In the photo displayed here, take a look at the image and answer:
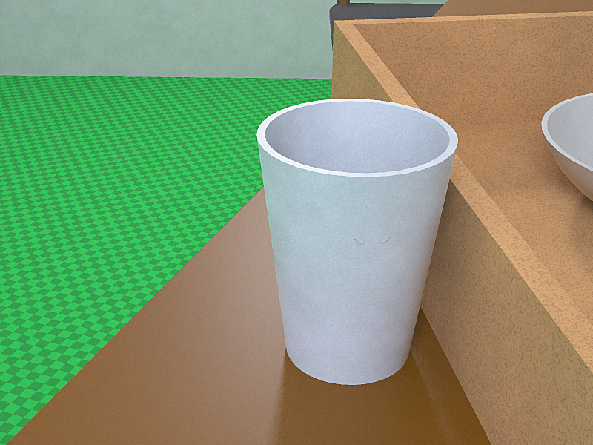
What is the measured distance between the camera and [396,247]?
31.4 cm

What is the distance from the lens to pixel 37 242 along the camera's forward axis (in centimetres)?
188.9

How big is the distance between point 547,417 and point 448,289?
0.095 meters

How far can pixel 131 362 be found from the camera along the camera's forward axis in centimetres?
36.2

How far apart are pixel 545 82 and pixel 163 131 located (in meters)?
1.943

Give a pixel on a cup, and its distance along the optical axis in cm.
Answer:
(353,228), 30.6 cm

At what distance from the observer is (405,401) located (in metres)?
0.342

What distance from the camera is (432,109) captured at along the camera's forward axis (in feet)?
1.897

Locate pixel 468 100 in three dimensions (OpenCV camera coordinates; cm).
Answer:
(11.5, -8.1, 58.0)

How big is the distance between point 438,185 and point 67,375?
4.218 feet

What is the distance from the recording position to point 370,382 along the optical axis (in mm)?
351

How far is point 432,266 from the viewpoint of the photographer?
0.378 m

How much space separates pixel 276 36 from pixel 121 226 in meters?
1.077

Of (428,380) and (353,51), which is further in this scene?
(353,51)

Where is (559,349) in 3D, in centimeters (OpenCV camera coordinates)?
(7.8, 3.8, 25.9)

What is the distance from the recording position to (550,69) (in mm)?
578

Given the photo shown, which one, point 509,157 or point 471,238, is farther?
point 509,157

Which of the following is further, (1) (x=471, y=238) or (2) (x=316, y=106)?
(2) (x=316, y=106)
